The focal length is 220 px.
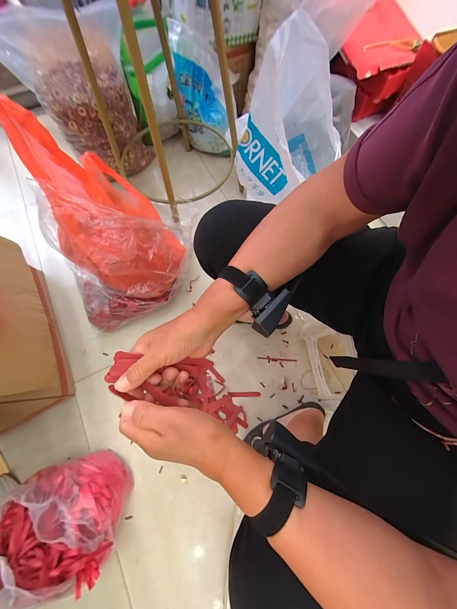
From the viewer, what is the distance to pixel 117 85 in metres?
0.699

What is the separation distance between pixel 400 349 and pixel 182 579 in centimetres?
80.2

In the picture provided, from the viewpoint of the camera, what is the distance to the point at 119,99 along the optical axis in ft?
2.377

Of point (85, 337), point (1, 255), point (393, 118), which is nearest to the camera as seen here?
point (393, 118)

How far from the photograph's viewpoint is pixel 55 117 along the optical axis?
2.249 feet

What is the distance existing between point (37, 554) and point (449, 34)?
1684 millimetres

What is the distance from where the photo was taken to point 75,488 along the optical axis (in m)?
0.527

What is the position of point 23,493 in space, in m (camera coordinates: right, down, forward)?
(-0.452, 0.418, 0.479)

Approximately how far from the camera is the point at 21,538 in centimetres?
47.1

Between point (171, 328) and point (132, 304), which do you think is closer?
point (171, 328)

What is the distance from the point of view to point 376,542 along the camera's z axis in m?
0.197

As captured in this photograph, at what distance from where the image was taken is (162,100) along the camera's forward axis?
0.867 m

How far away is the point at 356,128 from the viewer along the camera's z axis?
85.5 cm

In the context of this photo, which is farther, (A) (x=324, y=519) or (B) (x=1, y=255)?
(B) (x=1, y=255)

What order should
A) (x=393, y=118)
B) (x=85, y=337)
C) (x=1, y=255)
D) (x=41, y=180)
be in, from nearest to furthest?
(x=393, y=118) < (x=41, y=180) < (x=1, y=255) < (x=85, y=337)

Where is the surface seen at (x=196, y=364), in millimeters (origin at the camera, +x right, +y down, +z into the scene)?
(-45, 85, 306)

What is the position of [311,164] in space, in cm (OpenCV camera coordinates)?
(30.4, -51.3, 79.6)

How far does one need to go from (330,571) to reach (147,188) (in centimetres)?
119.9

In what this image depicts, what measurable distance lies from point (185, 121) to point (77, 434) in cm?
122.4

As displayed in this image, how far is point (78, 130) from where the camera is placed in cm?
71.8

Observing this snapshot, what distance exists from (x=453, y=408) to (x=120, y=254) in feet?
2.094

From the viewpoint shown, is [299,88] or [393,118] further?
[299,88]

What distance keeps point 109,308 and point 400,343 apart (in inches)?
28.06
